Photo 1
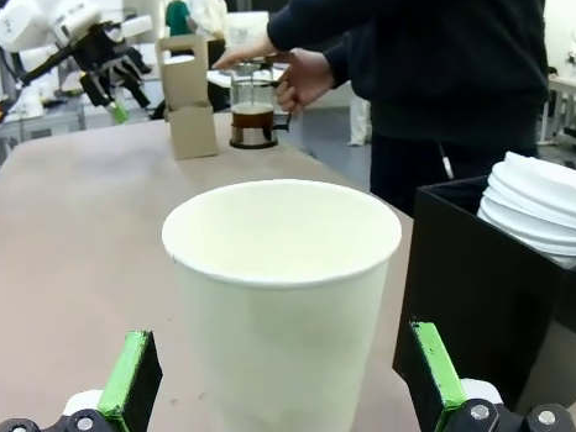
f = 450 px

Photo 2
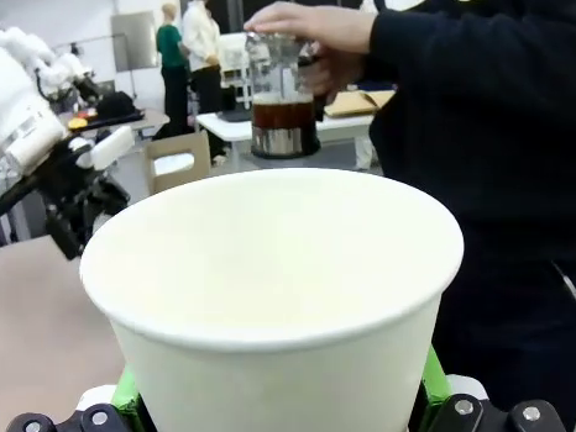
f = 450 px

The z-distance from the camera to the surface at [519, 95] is 13.7 inches.
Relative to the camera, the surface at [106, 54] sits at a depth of 222.2 inches.
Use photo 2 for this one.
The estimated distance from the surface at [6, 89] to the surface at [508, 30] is 21.7 inches.
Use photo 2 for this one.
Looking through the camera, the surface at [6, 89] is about 18.3 inches away.
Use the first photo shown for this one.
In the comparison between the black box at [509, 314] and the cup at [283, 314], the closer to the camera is the cup.
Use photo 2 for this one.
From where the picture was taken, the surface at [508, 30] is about 13.3 inches away.
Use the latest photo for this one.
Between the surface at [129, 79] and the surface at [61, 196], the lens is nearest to the surface at [61, 196].
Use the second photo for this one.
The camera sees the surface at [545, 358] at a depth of 17.6 inches.
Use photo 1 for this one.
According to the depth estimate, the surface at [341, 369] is 6.2 inches from the camera.
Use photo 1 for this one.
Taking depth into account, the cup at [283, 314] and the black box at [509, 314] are 5.3 inches apart.
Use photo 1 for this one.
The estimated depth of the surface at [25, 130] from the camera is 80.4 inches.
